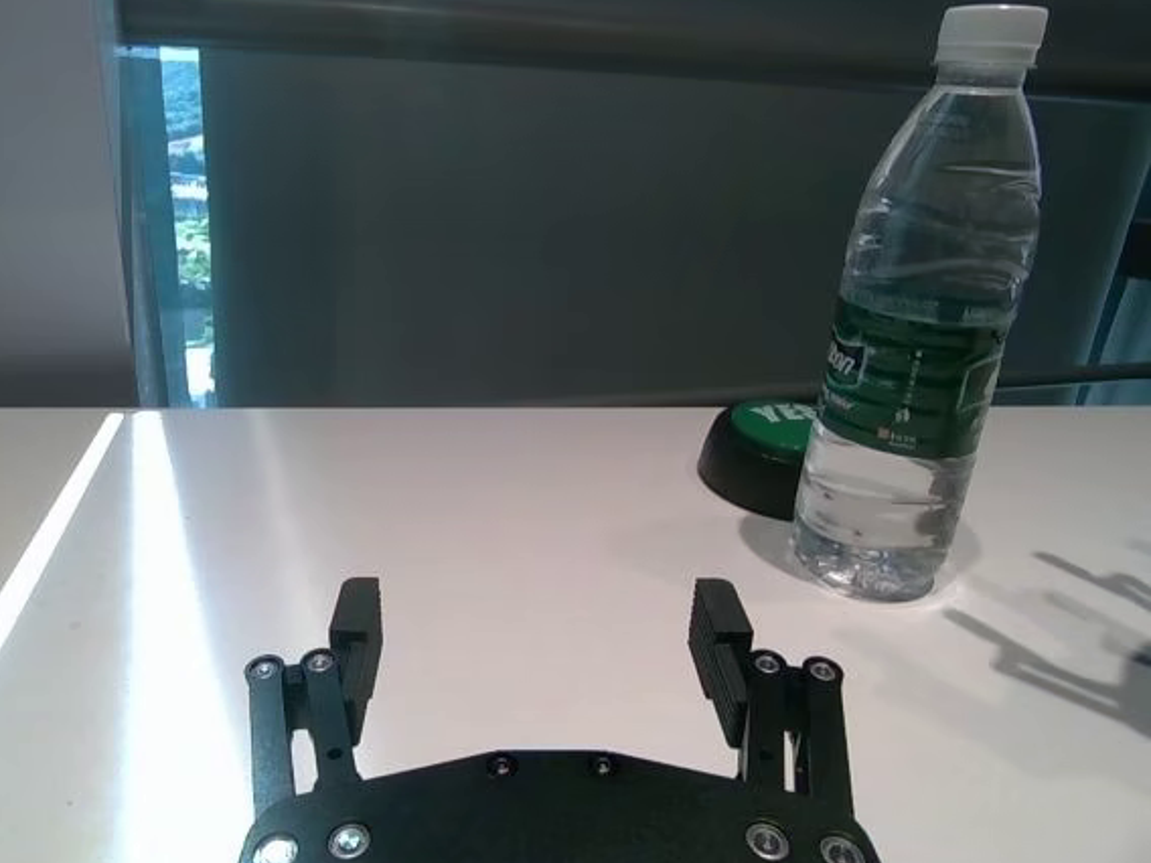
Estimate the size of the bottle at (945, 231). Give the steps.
True size ≈ 21.9 cm
Edge pixels: (843, 593), (1010, 6)
Apparent size = √((1010 − 843)² + (593 − 6)²) = 610 px
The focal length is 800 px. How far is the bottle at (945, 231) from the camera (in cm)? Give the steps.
Depth = focal length × true size ÷ apparent size = 800 × 21.9 ÷ 610 = 28.7 cm
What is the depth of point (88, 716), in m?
0.242
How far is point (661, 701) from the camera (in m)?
0.263
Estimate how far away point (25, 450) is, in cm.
39.9
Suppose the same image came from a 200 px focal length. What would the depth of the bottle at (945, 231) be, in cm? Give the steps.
Depth = focal length × true size ÷ apparent size = 200 × 21.9 ÷ 610 = 7.2 cm
